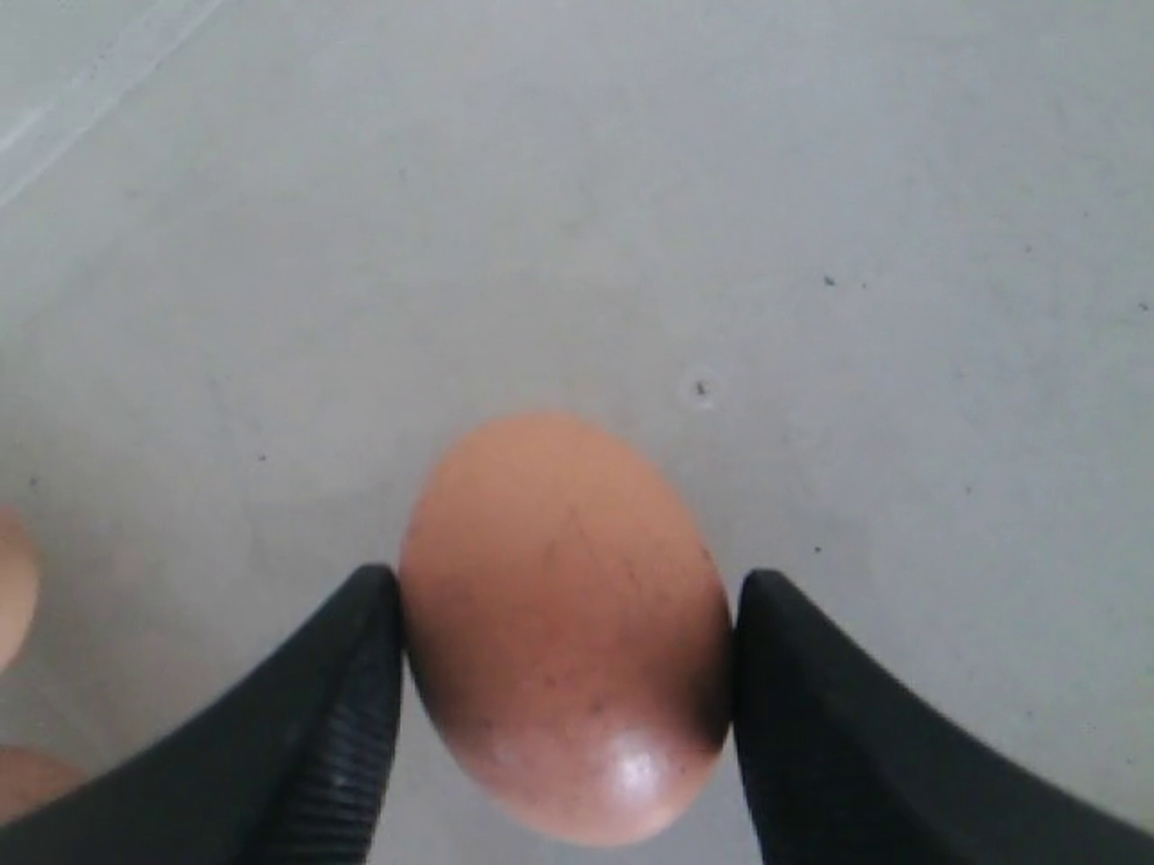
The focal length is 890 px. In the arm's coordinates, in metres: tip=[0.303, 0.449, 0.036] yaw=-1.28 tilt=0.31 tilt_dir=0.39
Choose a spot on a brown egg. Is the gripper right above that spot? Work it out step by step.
Brown egg: at (563, 631)
Where the gripper would land: (570, 631)
Offset right in the picture ~ 0.000 m
Offset up in the picture ~ 0.005 m
Picture right, in the arm's axes = (cos(yaw), sin(yaw)) = (cos(-1.28), sin(-1.28)) = (0.287, -0.958)
Picture up, in the arm's axes = (-sin(yaw), cos(yaw)) = (0.958, 0.287)
Move = offset right * picture right + offset up * picture up = 0.000 * (0.287, -0.958) + 0.005 * (0.958, 0.287) = (0.005, 0.001) m
New position = tip + move = (0.303, 0.449) + (0.005, 0.001) = (0.308, 0.450) m
Length of the move = sqrt(0.005**2 + 0.001**2) = 0.005 m
Lined up (within 0.02 m)? 0.005 < 0.02, so yes
